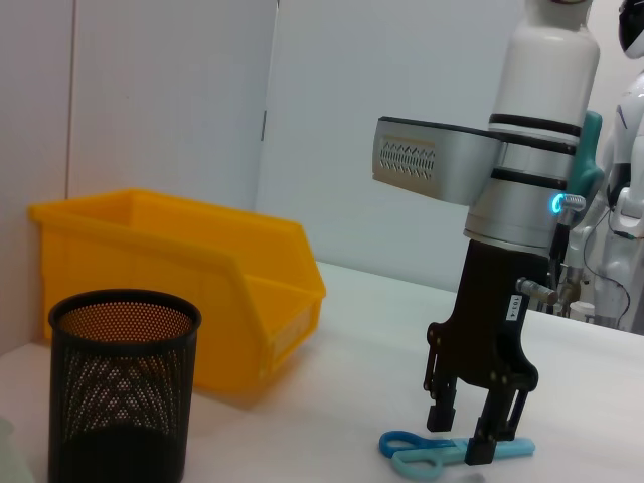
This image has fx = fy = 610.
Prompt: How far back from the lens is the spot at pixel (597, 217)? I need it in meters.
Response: Approximately 1.98 meters.

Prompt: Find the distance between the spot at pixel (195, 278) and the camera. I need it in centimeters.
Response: Depth: 46 centimeters.

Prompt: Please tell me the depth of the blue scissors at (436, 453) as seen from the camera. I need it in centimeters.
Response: Looks like 43 centimeters.

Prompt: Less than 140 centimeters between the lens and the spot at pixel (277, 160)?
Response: yes

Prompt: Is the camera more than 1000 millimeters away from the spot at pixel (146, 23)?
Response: no

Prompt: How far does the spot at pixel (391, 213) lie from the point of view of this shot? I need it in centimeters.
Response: Looks like 86 centimeters.

